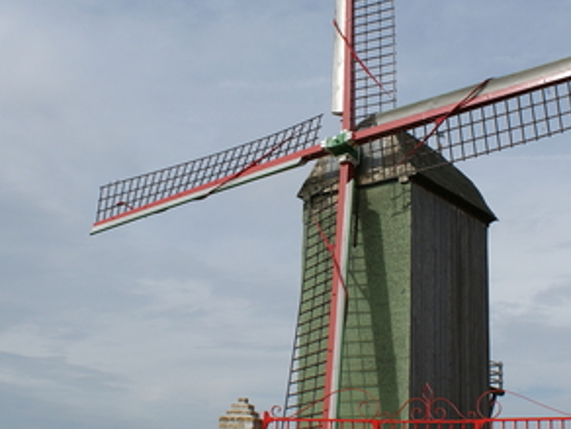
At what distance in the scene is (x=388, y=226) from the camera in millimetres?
15893

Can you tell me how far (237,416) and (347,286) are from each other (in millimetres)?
5717

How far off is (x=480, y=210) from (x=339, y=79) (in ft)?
13.6

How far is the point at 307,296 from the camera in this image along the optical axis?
55.5 feet

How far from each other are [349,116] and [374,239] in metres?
2.48

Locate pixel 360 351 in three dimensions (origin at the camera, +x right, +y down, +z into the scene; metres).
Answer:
(1.37, 2.47, 15.51)

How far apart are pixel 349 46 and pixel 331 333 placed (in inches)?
246

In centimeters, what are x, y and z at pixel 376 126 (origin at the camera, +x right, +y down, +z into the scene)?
(172, -166, 1619)

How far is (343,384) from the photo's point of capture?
15.4m

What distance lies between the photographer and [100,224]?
1861cm

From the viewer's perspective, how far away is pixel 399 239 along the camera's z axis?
1570cm

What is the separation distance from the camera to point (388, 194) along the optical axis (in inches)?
633

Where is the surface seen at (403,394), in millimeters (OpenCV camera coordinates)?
(2047, 3109, 14760)

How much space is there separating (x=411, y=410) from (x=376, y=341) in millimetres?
1490

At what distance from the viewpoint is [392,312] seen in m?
15.4

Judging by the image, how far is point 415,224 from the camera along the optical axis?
15865 mm

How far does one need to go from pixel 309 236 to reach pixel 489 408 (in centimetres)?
525

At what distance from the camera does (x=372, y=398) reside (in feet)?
49.5
